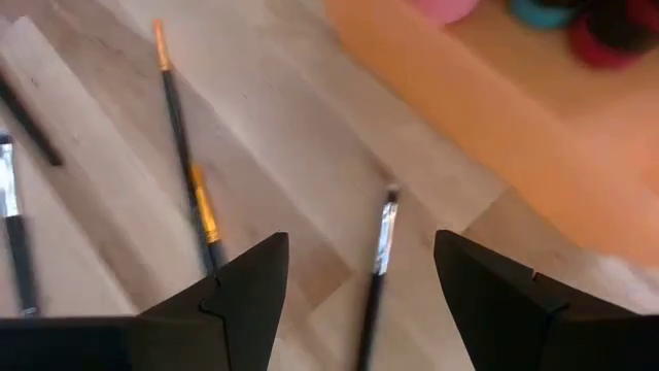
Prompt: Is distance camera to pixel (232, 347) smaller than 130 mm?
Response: yes

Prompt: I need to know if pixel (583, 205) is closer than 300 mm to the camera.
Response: yes

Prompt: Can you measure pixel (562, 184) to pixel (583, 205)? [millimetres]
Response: 46

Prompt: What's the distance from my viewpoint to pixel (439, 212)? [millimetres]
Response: 150

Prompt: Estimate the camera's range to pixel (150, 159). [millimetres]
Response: 167

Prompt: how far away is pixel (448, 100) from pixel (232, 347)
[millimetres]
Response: 109

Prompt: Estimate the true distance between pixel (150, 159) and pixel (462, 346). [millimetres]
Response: 170

